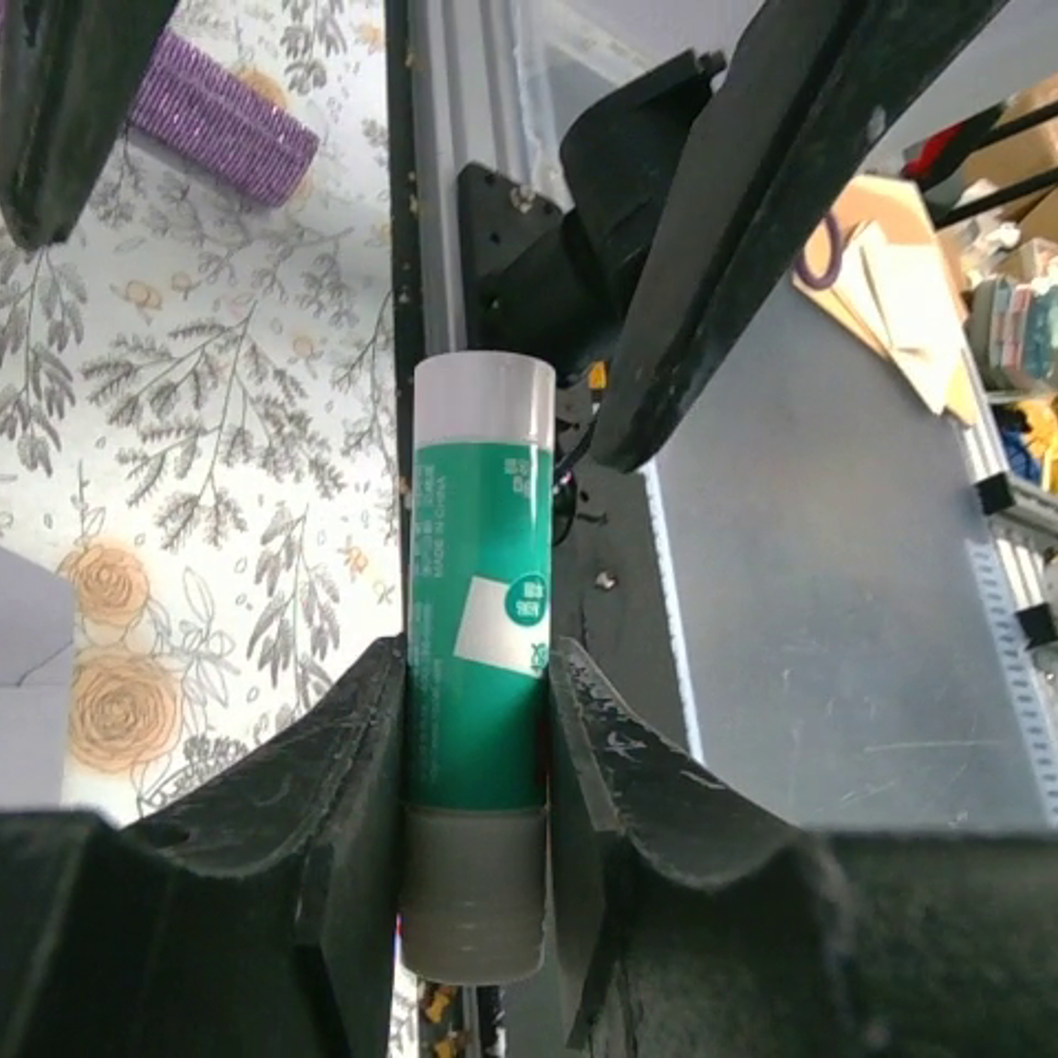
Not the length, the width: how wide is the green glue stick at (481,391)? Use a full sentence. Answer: The green glue stick at (481,391) has a width of 1.8 cm.
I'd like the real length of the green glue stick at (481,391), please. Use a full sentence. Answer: Measured end to end, the green glue stick at (481,391) is approximately 8.1 cm.
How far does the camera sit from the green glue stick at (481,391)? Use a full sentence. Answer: The camera sees the green glue stick at (481,391) at a depth of 12.5 cm.
